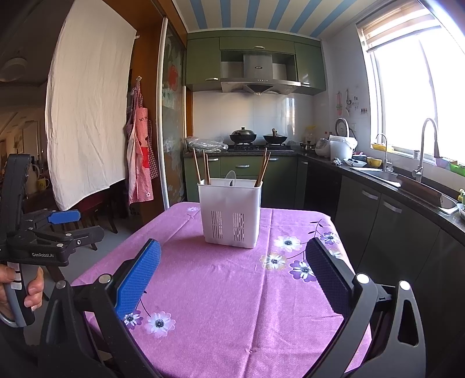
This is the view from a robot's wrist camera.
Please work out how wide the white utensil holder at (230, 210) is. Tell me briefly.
About 0.14 m across.
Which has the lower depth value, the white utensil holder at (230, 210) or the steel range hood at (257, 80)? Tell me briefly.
The white utensil holder is nearer the lens.
